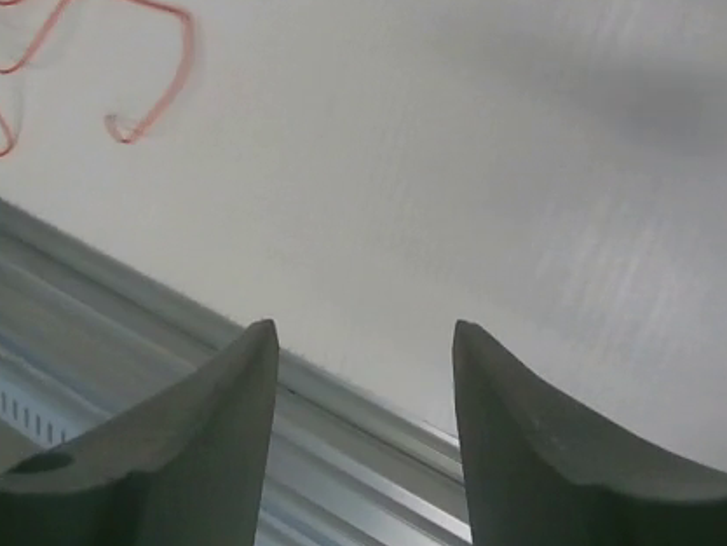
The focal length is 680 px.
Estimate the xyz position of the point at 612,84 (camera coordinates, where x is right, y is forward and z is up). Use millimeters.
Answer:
(87, 237, 66)

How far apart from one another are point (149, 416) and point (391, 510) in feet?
0.88

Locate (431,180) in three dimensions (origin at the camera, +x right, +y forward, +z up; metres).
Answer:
(0.029, 0.277, 0.038)

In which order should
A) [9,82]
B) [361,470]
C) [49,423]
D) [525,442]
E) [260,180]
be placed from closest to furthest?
[525,442] < [260,180] < [361,470] < [9,82] < [49,423]

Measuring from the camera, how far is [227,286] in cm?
34.5

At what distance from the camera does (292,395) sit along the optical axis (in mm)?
350

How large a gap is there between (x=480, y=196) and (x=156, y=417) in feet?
0.65

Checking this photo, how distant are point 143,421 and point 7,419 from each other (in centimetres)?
43.9

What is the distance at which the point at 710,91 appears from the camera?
0.23 metres

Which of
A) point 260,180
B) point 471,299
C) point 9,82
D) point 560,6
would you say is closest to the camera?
point 560,6

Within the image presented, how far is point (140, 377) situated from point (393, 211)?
193 mm

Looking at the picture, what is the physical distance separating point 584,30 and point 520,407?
179 millimetres

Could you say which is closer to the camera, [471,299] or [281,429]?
[471,299]

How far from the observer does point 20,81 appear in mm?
363

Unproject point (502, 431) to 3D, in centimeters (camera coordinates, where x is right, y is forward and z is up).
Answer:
(2.1, 10.1, -2.3)

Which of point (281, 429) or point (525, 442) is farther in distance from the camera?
point (281, 429)

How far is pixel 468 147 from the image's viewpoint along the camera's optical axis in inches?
10.50

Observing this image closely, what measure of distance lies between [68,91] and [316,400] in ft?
0.66

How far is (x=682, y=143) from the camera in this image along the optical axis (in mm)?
233

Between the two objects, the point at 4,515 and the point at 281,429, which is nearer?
the point at 4,515

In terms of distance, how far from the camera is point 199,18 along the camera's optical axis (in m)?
0.30

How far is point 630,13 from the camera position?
0.23m

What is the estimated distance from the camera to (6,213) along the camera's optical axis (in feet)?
1.32
